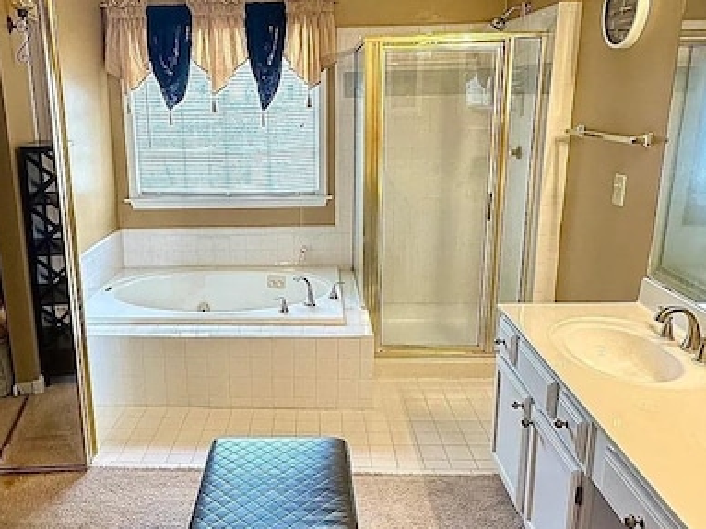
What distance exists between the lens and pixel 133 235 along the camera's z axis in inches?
158

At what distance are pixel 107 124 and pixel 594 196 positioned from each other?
284 centimetres

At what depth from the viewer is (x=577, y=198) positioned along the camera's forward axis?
10.0 ft

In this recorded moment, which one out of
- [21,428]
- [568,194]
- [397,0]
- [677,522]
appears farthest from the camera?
[397,0]

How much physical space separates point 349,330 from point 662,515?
193 centimetres

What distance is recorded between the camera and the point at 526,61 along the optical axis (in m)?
3.30

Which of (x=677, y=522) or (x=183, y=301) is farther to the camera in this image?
(x=183, y=301)

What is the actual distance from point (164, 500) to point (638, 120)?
7.72 ft

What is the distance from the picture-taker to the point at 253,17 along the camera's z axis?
12.1 feet

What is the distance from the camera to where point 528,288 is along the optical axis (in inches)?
135

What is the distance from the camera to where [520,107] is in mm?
3373

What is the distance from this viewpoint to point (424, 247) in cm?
380

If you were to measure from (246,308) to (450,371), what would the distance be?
1.32 metres

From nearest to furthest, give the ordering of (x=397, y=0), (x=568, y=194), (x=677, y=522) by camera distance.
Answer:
(x=677, y=522)
(x=568, y=194)
(x=397, y=0)

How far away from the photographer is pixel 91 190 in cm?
352

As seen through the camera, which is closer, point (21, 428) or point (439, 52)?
point (21, 428)

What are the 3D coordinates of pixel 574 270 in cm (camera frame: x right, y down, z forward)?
(103, 2, 310)

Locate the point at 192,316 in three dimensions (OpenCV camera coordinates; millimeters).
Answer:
(-847, 270, 3190)

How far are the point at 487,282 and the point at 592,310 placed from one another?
131cm

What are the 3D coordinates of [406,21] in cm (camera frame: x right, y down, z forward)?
(31, -148, 379)

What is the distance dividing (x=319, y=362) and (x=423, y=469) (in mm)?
720

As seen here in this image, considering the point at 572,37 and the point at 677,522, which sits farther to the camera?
the point at 572,37

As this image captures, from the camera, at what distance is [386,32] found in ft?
12.5
